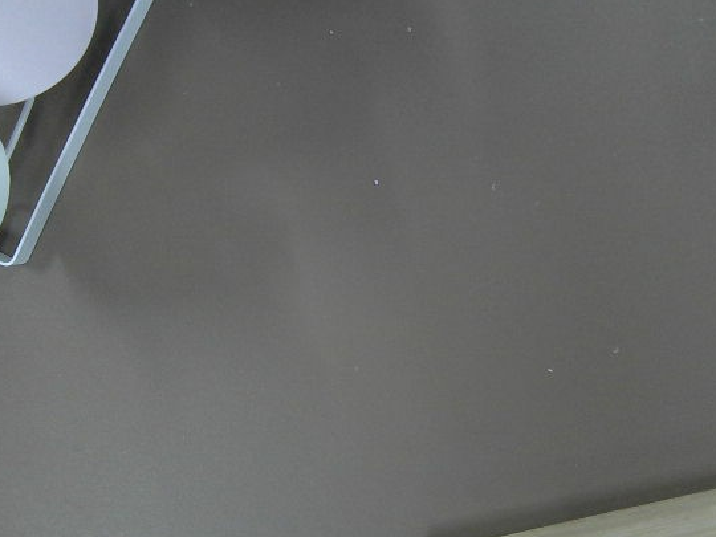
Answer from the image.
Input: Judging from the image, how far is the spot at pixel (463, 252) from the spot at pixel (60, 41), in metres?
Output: 0.206
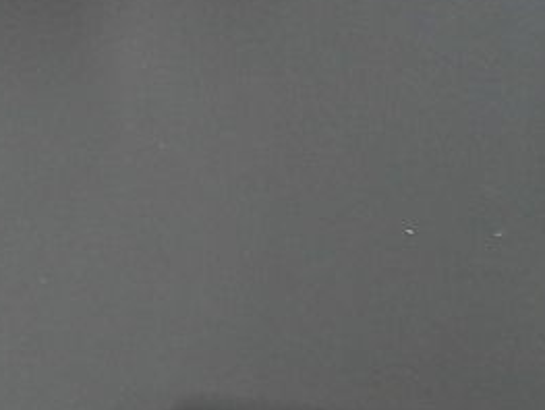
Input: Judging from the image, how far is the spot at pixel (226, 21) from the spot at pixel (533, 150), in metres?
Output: 0.132
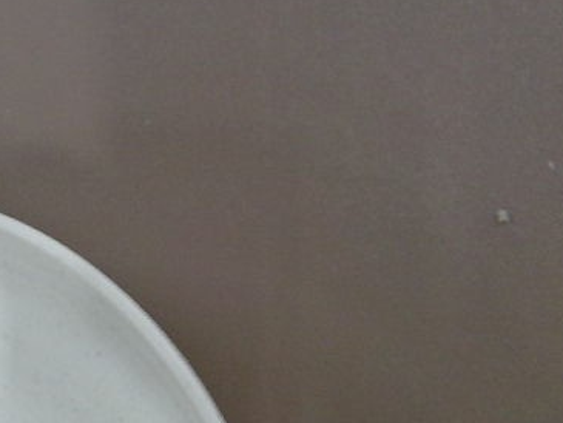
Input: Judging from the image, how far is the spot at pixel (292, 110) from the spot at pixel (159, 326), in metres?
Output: 0.068
